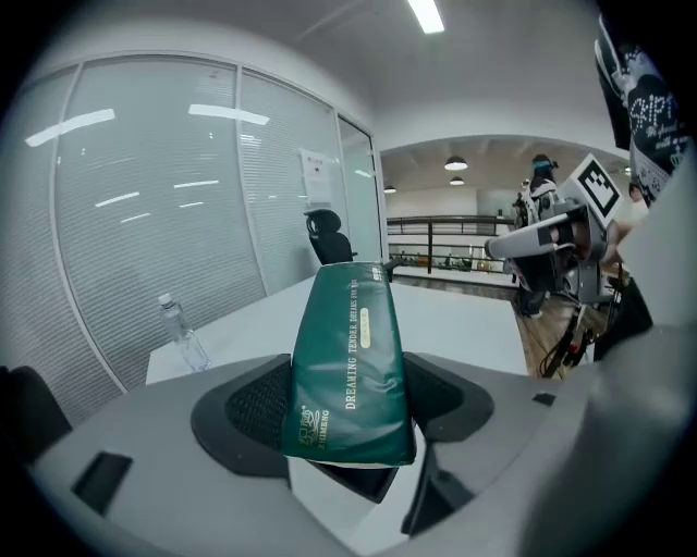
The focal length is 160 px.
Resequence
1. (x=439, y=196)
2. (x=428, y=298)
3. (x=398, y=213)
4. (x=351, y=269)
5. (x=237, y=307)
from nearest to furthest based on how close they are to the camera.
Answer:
(x=351, y=269), (x=428, y=298), (x=237, y=307), (x=439, y=196), (x=398, y=213)

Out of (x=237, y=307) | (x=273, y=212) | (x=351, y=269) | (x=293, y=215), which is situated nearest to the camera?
(x=351, y=269)

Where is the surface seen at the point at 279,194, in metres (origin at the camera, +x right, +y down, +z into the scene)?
(-0.477, -0.592, 1.045)

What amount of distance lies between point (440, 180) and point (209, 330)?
5.697 metres

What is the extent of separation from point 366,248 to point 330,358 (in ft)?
7.052

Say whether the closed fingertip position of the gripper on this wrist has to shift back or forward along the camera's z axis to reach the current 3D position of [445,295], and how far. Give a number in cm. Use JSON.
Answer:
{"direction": "forward", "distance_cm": 47.9}

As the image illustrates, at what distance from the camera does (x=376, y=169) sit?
2166 mm

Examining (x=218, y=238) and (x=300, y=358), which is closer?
(x=300, y=358)

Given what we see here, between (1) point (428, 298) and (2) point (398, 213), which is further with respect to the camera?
(2) point (398, 213)

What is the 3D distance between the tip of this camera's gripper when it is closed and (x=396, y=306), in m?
0.502

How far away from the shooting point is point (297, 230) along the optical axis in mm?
1221

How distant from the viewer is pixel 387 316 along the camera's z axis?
101mm

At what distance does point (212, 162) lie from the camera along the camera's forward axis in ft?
2.137

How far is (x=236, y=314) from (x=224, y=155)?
911mm

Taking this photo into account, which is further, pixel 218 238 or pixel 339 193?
pixel 339 193

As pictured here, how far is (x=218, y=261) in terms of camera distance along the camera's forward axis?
0.785 meters

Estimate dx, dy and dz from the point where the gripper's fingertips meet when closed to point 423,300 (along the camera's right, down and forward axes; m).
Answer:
(0.279, 0.035, 0.474)

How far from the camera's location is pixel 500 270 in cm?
205.3

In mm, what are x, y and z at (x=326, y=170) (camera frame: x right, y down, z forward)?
(-193, -1008, 1376)

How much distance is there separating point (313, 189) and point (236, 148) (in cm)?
67.2

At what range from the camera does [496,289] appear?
2013 millimetres

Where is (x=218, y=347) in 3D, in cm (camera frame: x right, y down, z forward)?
(-42.4, 23.2, 43.8)

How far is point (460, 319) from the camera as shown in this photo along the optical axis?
1.461 feet

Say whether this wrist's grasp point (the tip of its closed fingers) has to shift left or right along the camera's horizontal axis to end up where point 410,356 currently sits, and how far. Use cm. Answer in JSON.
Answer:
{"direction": "right", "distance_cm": 2.7}

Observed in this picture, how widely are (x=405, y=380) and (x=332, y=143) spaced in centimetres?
193.3

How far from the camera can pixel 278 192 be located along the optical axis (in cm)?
103.6

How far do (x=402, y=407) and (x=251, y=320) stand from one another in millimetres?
675
